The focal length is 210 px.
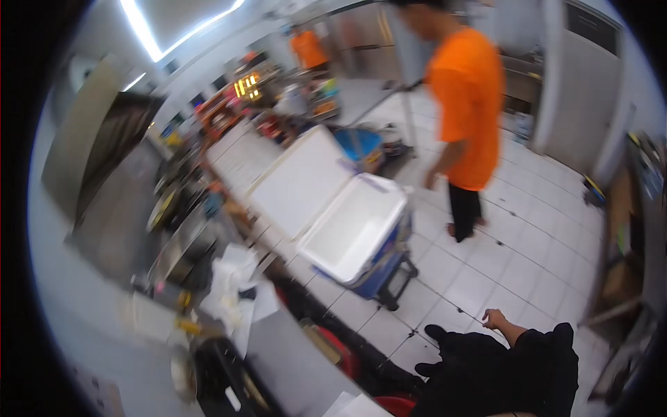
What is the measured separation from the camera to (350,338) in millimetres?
1167

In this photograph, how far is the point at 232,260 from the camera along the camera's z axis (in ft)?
2.864

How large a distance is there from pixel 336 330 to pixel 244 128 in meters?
4.372

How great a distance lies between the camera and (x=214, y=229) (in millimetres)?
1114

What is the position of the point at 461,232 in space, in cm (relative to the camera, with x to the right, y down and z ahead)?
(70.5, 16.7, 128.1)

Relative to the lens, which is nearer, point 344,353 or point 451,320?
point 344,353

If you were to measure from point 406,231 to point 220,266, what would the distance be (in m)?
0.880

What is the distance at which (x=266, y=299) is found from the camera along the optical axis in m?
0.743

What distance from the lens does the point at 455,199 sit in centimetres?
107.2

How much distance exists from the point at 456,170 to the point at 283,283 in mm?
1437

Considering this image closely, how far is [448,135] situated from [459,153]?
0.117 meters

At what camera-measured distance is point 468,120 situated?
0.548m

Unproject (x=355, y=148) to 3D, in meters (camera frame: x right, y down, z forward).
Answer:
(0.009, -0.436, 1.551)

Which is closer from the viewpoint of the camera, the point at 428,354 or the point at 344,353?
the point at 344,353

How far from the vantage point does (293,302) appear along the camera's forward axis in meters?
1.394

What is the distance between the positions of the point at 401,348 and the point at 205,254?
4.416 feet

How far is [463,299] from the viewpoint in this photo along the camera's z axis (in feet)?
3.819

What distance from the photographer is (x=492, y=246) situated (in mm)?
1278

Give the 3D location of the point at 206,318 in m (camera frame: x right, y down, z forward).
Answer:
(-0.730, 0.548, 0.752)

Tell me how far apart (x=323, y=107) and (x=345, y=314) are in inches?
61.25
